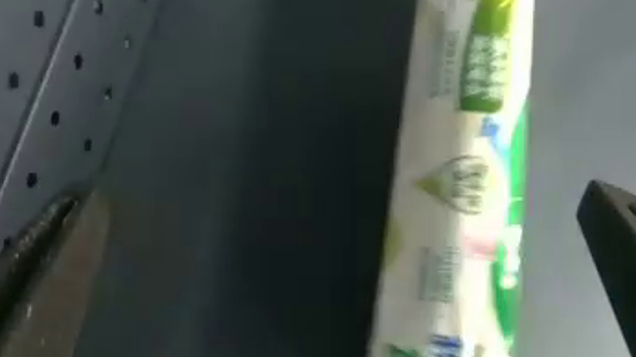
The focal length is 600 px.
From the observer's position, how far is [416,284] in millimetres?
163

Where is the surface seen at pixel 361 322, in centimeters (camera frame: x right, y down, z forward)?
(1.6, 5.1, 20.7)

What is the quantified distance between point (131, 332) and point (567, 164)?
16.8 cm

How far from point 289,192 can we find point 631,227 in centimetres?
13.4

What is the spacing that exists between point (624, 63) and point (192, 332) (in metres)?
0.183

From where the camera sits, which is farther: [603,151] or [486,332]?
[603,151]

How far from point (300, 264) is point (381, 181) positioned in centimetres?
4.3

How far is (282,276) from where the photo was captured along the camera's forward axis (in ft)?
0.705

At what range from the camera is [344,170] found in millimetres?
226

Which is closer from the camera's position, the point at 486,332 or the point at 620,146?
the point at 486,332

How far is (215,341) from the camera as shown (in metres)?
0.211

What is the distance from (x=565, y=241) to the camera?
20.2cm

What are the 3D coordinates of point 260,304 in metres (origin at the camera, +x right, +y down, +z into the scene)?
(-0.020, 0.046, 0.213)

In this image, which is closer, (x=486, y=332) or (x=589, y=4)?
(x=486, y=332)

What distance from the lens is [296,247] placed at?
217 millimetres

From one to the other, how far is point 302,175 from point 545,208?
0.285 feet

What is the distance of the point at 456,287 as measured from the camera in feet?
0.521

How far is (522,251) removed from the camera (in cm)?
20.4

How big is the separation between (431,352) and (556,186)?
3.44 inches

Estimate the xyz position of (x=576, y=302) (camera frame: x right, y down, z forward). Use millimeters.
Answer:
(85, 41, 195)

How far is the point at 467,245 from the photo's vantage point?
16.3cm
